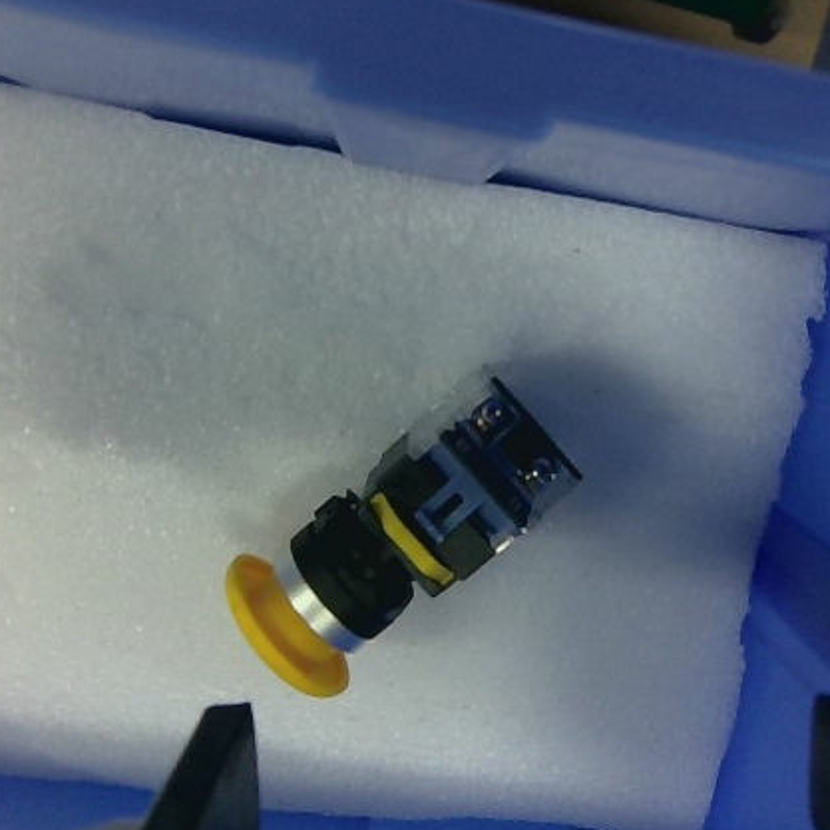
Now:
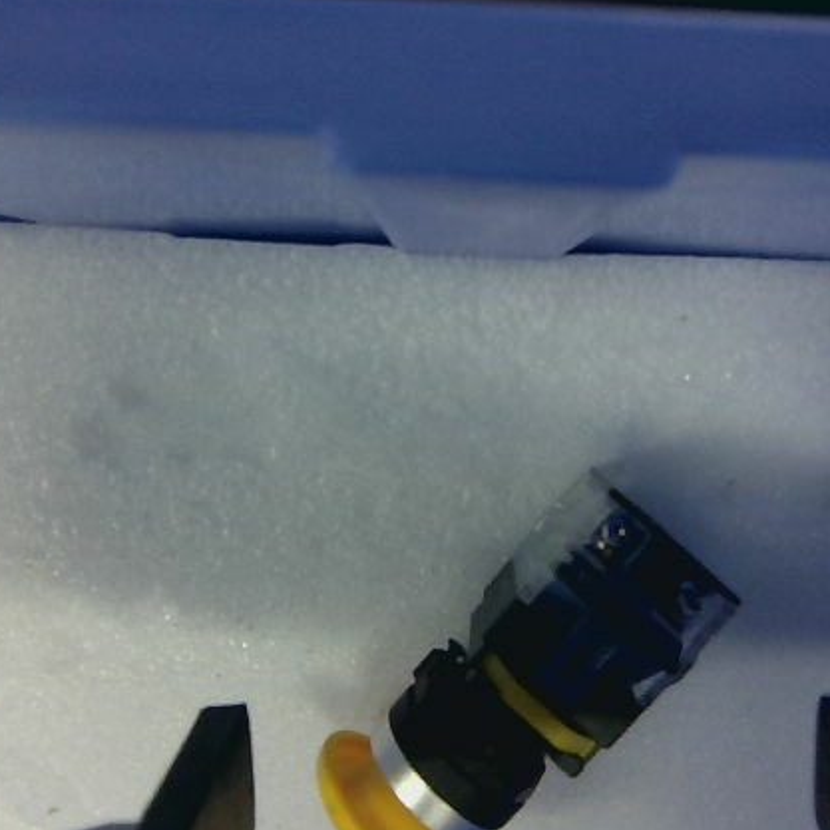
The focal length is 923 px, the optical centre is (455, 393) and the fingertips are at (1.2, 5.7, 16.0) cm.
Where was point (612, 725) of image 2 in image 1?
[469, 562]
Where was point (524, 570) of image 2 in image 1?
[416, 436]
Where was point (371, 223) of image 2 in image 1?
[326, 132]
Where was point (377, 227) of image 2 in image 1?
[331, 136]
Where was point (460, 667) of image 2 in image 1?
[354, 511]
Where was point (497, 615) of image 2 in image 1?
[389, 467]
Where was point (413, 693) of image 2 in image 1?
[312, 526]
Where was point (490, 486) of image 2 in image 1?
[398, 369]
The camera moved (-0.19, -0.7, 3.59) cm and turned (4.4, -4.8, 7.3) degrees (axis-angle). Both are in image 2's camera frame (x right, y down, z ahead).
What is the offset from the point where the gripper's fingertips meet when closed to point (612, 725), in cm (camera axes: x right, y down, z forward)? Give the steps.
In image 1: (469, 562)
Lens distortion: small
Corrected for the turn = (469, 562) rotated by (-4.4, 4.8, -7.3) degrees = (574, 629)
Parallax in y = 629 - 725 = -96 px
Pixels from centre = 629 - 393 = 236 px
Depth = (focal length * move down - pixels from centre * move ahead) / parallax = (923 * (-0.7) - 236 * 3.59) / (-96) = (-646.1 - 847.24) / (-96) = -1493.34 / (-96) = 15.6 cm
Right of the camera = (x - centre x) * depth / focal length = (612 - 455) * 15.6 / 923 = 2.7 cm
Down from the camera = (y - centre y) * depth / focal length = (725 - 393) * 15.6 / 923 = 5.6 cm
Offset = (right, down, depth) - fingertips = (2.7, 5.6, 15.6) - (1.2, 5.7, 16.0) = (1.5, -0.1, -0.4) cm
Would closing now pinch that exact spot? yes
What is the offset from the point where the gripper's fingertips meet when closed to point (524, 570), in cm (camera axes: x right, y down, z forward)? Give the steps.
In image 1: (416, 436)
Lens distortion: small
Corrected for the turn = (416, 436) rotated by (-4.4, 4.8, -7.3) degrees = (504, 507)
Parallax in y = 507 - 570 = -63 px
Pixels from centre = 507 - 393 = 114 px
Depth = (focal length * move down - pixels from centre * move ahead) / parallax = (923 * (-0.7) - 114 * 3.59) / (-63) = (-646.1 - 409.26) / (-63) = -1055.36 / (-63) = 16.8 cm
Right of the camera = (x - centre x) * depth / focal length = (524 - 455) * 16.8 / 923 = 1.3 cm
Down from the camera = (y - centre y) * depth / focal length = (570 - 393) * 16.8 / 923 = 3.2 cm
Offset = (right, down, depth) - fingertips = (1.3, 3.2, 16.8) - (1.2, 5.7, 16.0) = (0.1, -2.5, 0.8) cm
Would closing now pinch that exact spot? no
